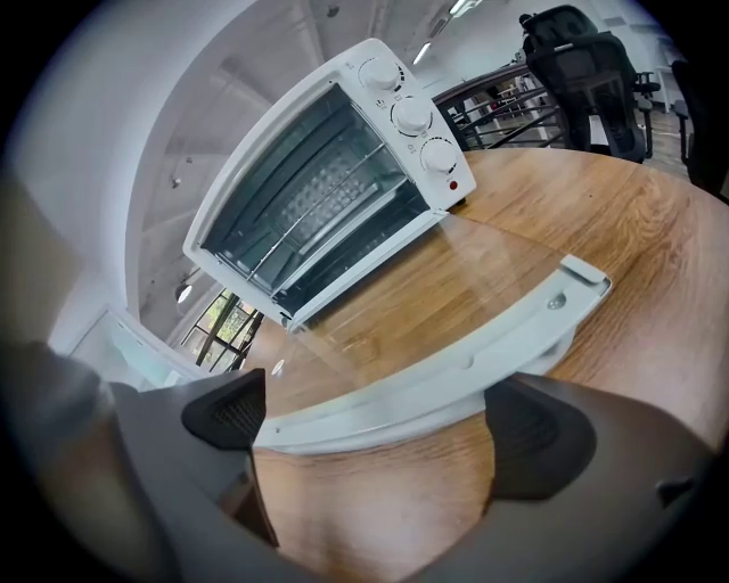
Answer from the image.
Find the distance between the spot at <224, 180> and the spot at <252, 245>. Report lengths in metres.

Approx. 0.182 m

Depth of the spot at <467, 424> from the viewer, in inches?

Approx. 3.6 in

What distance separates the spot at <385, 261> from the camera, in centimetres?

Approx. 29.6 cm

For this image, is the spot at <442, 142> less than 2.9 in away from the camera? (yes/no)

No

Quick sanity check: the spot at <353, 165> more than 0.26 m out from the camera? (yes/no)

Yes

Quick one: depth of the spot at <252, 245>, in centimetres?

Approx. 32.7 cm

